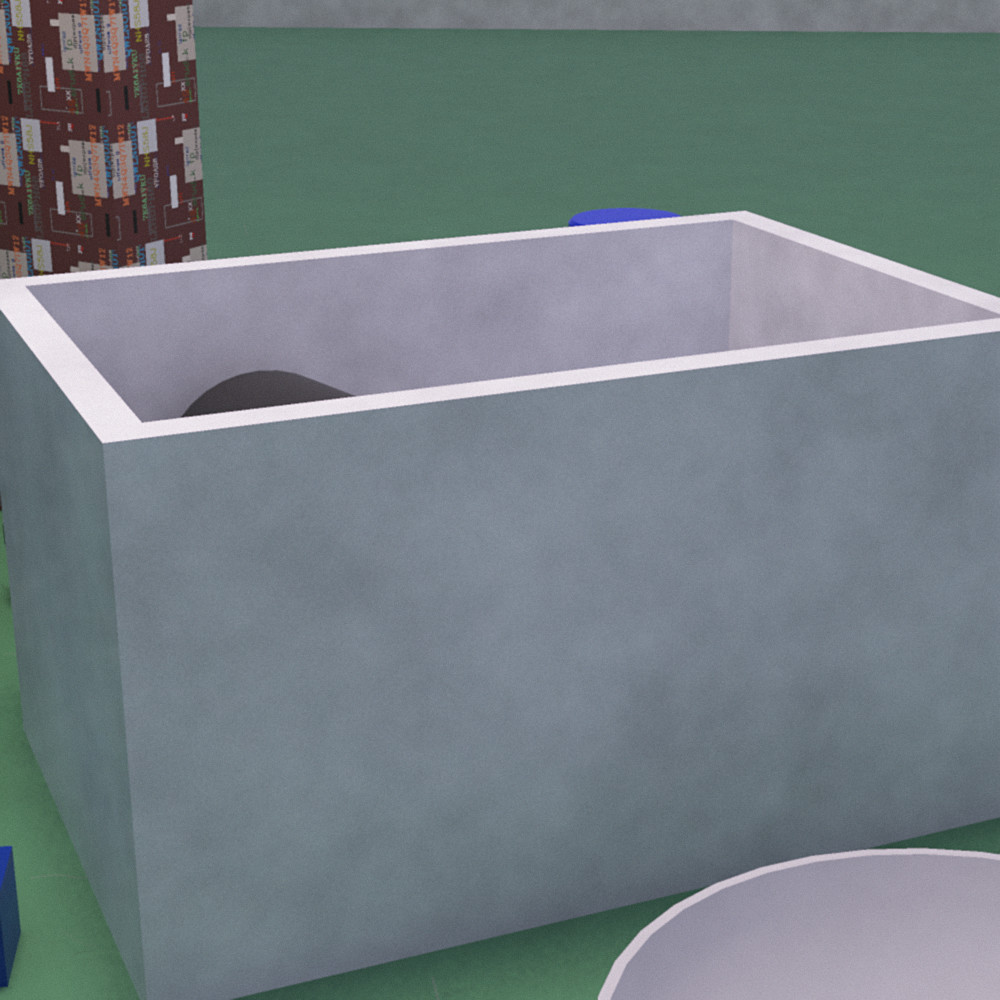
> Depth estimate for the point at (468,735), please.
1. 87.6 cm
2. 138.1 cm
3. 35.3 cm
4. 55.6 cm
4. 55.6 cm
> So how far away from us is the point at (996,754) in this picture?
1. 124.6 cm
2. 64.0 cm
2. 64.0 cm
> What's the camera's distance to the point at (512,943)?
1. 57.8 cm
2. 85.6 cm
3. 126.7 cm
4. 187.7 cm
1. 57.8 cm
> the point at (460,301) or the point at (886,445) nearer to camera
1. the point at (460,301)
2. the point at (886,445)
2. the point at (886,445)
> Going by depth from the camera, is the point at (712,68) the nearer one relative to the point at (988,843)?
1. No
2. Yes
1. No
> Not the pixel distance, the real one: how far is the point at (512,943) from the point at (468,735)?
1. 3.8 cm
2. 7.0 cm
2. 7.0 cm
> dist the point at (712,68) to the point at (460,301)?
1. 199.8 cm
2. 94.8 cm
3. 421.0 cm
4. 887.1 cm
1. 199.8 cm
